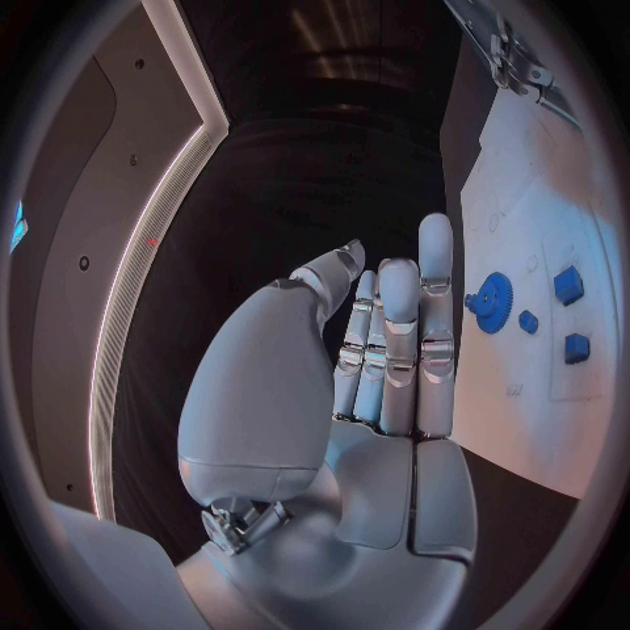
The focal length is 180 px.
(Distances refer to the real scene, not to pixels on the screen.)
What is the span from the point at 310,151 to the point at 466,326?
1009mm

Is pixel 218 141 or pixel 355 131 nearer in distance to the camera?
pixel 355 131

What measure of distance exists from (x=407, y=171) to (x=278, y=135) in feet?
2.89

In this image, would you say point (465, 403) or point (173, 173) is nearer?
point (465, 403)

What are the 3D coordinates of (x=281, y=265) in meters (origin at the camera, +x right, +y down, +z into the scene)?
(-0.138, -0.156, 0.680)

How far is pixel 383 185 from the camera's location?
26.29 inches

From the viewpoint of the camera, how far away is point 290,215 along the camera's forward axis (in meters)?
0.73

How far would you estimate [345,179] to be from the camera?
2.360ft

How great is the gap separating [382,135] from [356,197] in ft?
1.54

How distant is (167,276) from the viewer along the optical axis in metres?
0.89

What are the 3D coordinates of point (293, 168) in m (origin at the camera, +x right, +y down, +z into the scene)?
(-0.124, -0.629, 0.823)

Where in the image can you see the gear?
(494, 302)

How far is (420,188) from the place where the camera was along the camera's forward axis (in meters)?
0.63

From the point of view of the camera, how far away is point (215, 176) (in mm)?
1045

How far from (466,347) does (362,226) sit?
537 millimetres

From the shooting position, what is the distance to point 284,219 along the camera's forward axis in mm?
737

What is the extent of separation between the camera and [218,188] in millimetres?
980
